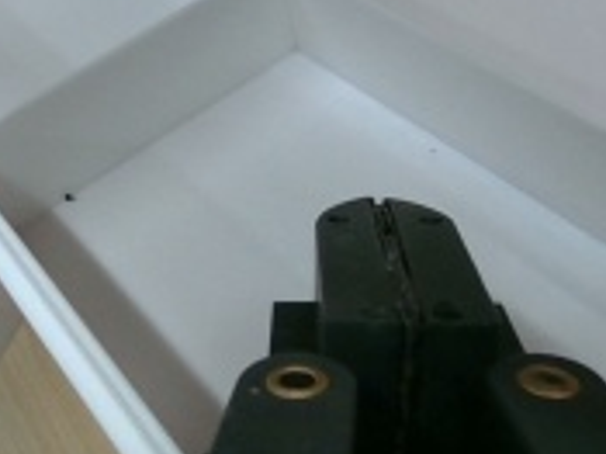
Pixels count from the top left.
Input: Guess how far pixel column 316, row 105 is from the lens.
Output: 161mm
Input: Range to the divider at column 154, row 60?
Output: 146mm
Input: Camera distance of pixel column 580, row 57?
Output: 153mm
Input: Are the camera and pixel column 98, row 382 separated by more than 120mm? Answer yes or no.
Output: no
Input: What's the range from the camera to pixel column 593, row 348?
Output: 103mm
